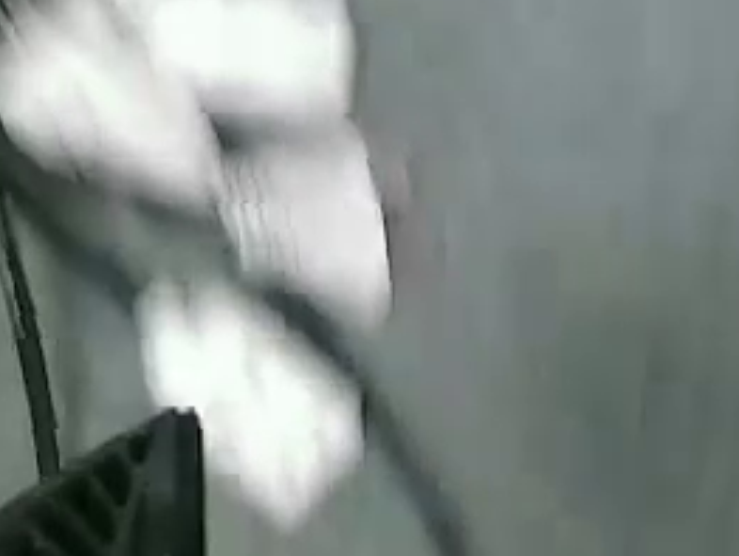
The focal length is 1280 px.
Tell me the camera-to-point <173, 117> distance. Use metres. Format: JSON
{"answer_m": 0.313}
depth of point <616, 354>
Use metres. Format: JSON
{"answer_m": 0.349}
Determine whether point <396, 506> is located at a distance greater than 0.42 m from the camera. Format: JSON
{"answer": false}
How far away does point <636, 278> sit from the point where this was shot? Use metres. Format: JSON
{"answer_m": 0.351}
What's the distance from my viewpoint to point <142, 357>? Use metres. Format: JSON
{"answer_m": 0.309}
